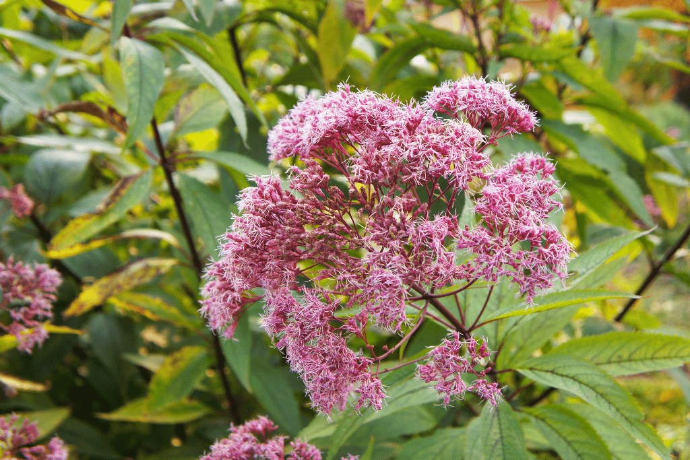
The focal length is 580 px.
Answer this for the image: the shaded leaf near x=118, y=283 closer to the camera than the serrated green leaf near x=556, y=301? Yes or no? no
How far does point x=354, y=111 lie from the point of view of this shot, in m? approximately 0.256 meters
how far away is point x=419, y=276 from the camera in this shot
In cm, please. approximately 24.3 centimeters
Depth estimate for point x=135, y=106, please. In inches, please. approximately 12.4 inches
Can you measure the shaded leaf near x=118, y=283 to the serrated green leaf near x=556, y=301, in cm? approximately 28.0 centimeters
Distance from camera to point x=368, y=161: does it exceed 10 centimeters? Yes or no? yes
